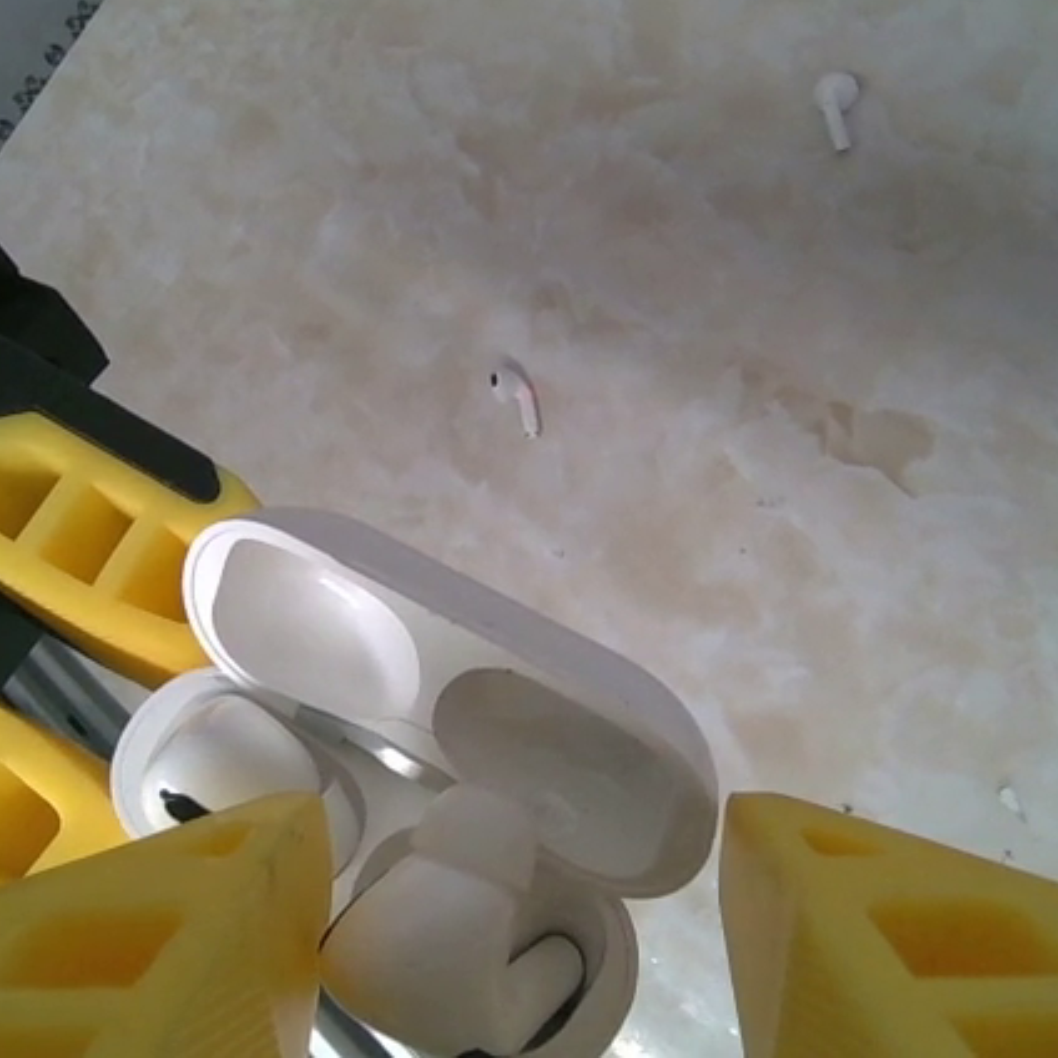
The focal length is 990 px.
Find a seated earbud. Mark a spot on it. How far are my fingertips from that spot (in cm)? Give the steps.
Where the fingertips would meet: at (526, 840), depth ≈ 9.3 cm
Seated earbud: at (415, 959), depth ≈ 8.7 cm
Ahead = object depth - fingertip depth = 8.7 - 9.3 = -0.6 cm
Right of the fingertips ≈ -1.0 cm
Down from the fingertips ≈ 0.8 cm
Straight-line distance = √(ahead² + right² + down²) = √((-0.6)² + (-1.0)² + 0.8²) = 1.4 cm
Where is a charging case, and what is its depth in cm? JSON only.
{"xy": [415, 682], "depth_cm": 10.3}
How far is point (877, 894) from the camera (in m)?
0.070
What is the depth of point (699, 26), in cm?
43.0
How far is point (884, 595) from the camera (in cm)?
34.7
